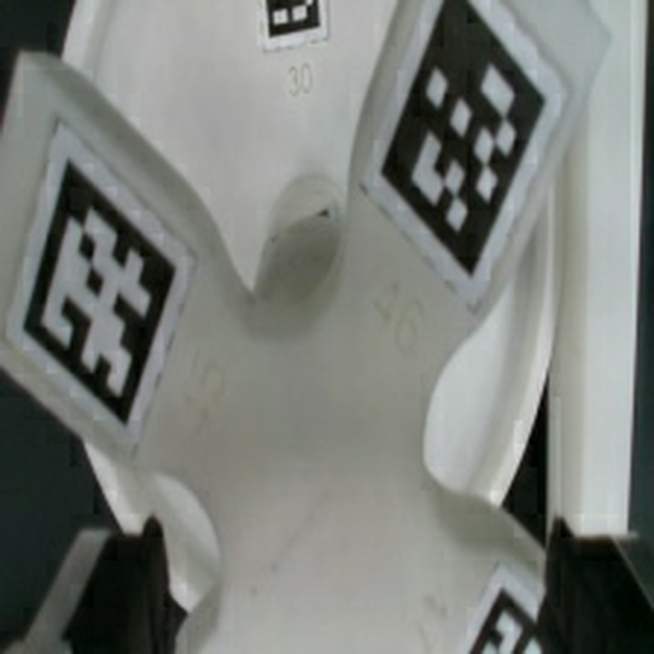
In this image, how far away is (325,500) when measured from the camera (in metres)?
0.086

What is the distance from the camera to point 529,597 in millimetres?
90

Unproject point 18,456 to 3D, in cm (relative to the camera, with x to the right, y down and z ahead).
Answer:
(-14.0, 3.4, 20.7)

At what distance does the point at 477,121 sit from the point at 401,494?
0.039m

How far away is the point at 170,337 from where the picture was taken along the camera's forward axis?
0.081m

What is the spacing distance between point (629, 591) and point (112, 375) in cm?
8.5

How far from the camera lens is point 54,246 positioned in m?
0.077

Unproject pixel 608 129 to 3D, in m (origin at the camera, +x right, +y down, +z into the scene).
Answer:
(0.101, -0.039, 0.169)

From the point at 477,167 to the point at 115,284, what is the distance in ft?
0.203

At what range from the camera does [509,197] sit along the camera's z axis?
0.078m

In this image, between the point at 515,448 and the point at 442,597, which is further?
the point at 515,448

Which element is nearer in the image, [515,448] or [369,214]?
[369,214]

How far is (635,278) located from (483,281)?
135mm

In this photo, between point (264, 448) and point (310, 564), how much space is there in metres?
0.016

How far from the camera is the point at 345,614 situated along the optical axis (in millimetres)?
89

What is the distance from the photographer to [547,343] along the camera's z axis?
0.657ft

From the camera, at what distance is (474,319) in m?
0.081

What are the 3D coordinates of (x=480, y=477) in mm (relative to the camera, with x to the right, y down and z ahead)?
(69, 41, 216)

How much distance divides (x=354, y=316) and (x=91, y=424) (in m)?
0.048

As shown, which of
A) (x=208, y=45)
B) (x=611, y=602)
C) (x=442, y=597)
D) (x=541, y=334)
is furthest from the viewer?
(x=541, y=334)

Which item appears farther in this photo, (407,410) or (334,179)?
(334,179)

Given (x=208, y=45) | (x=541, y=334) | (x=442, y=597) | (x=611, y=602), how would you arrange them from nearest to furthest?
(x=611, y=602), (x=442, y=597), (x=208, y=45), (x=541, y=334)

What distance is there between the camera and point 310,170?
19.0 centimetres
